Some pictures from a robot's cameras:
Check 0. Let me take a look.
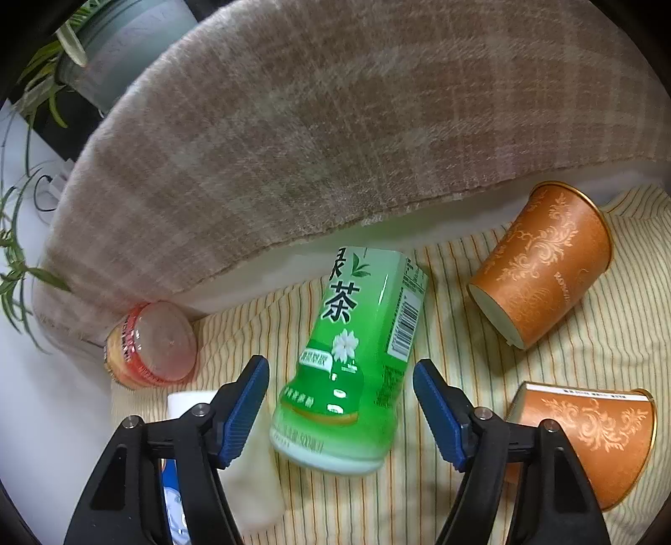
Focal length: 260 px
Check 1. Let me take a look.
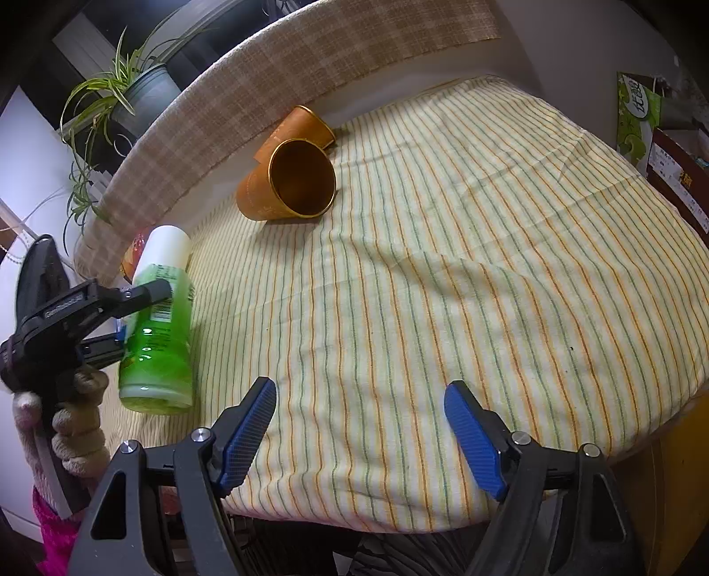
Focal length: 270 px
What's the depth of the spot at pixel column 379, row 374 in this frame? 14.4 cm
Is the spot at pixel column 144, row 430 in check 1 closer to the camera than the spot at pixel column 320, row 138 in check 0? No
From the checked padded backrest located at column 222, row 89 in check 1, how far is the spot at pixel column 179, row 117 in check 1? 7.5 cm
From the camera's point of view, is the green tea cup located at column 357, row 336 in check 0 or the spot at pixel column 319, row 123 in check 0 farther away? The green tea cup located at column 357, row 336 in check 0
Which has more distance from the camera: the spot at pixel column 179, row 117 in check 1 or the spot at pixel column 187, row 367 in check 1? The spot at pixel column 179, row 117 in check 1
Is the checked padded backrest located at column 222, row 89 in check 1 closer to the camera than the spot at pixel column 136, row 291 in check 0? No
